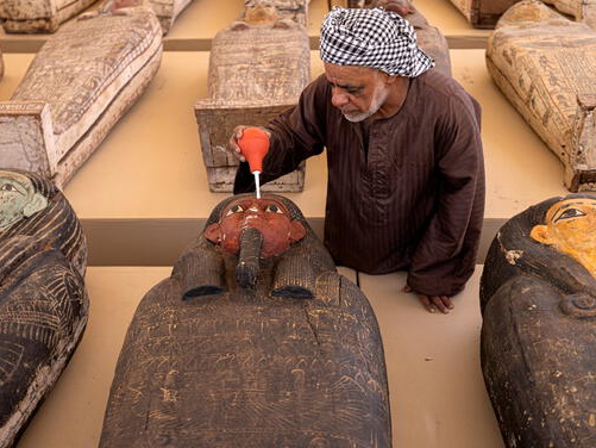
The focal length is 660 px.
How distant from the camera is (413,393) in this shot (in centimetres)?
215

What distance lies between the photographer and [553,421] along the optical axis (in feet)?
5.15

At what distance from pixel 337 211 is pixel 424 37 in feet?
5.72

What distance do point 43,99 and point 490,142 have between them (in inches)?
91.5

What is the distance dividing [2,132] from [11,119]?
0.08 metres

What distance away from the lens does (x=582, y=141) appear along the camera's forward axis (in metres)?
2.92

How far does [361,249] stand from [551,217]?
0.76 meters

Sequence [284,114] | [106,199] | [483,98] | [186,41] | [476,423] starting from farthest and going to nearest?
1. [186,41]
2. [483,98]
3. [106,199]
4. [284,114]
5. [476,423]

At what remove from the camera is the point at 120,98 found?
12.3ft

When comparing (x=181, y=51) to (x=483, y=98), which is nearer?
(x=483, y=98)

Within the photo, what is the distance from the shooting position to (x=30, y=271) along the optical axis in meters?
2.06

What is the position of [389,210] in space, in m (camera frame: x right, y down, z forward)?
(0.33, -0.05, 2.40)

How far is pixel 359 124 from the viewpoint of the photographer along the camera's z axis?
224 cm

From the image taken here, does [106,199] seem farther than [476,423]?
Yes

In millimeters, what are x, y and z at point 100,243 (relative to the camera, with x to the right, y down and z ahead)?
(-917, 91, 3069)

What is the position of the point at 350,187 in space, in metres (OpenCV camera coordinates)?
(0.19, -0.13, 2.41)

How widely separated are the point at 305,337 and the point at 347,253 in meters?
0.91

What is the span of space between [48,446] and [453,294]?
1510 mm

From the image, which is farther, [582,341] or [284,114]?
[284,114]

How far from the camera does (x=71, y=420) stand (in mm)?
2080

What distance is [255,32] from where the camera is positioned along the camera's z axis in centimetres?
388

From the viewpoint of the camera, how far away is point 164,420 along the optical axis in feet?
5.11

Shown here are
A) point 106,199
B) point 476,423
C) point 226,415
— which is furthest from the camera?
point 106,199
